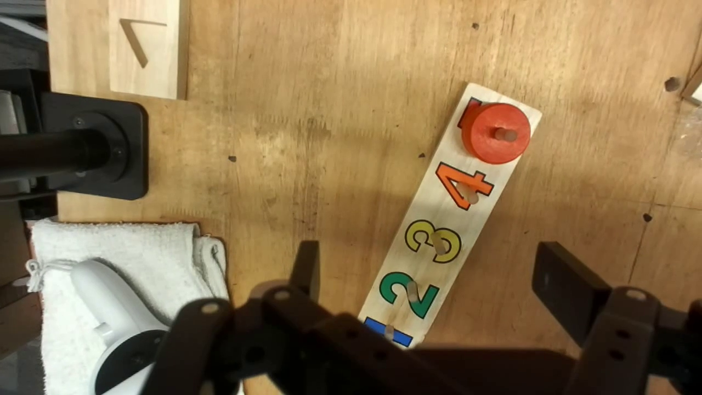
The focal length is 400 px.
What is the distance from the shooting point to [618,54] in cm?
26.3

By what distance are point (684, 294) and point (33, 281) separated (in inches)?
20.29

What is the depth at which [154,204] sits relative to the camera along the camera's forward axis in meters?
0.325

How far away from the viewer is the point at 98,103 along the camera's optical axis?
30.4 centimetres

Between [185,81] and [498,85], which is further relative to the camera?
[185,81]

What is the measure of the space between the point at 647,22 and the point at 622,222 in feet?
0.434

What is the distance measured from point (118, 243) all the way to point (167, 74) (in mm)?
140

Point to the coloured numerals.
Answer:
(403,337)

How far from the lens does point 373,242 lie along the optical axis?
309 mm

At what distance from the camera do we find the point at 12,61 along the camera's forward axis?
1.301 meters

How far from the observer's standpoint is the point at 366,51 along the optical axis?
0.919 ft

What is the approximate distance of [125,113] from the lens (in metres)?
0.302

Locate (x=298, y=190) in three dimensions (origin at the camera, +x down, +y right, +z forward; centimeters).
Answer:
(-0.8, -4.1, 30.8)

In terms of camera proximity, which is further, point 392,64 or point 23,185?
point 23,185

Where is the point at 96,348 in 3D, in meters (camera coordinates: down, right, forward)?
(0.127, -0.220, 0.346)

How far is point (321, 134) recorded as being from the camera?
29.6cm

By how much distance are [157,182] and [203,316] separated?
251mm

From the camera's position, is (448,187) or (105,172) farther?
(105,172)
